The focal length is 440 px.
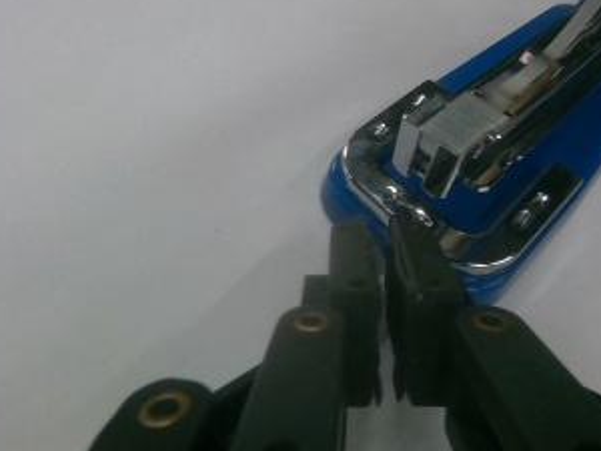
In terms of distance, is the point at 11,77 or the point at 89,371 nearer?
the point at 89,371

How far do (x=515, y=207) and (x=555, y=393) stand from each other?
62 millimetres

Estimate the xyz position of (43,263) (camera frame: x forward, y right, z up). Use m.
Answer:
(0.111, -0.063, -0.009)

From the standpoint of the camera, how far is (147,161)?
0.128 meters

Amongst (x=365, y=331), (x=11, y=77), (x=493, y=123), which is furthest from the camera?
(x=11, y=77)

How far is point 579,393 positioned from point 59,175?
0.428 feet

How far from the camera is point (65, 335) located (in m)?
0.102

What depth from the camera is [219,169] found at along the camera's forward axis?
0.127m

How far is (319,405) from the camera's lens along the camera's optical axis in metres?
0.051

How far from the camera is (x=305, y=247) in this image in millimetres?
114

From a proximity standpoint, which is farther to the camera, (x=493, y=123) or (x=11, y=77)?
(x=11, y=77)

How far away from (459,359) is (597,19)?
0.388ft

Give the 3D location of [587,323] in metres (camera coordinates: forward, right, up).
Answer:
(0.103, 0.072, -0.025)

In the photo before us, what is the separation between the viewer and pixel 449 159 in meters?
0.086

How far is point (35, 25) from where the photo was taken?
0.160 meters

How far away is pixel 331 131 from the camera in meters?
0.136

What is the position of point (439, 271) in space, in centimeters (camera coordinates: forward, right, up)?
(7.2, 2.4, -0.8)

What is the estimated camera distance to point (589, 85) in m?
0.115

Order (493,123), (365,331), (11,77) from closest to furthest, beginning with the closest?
(365,331) < (493,123) < (11,77)

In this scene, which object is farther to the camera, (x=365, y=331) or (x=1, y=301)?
(x=1, y=301)

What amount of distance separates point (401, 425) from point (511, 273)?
4.4cm

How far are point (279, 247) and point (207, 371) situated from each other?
35 millimetres

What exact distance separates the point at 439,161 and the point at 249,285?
54 mm
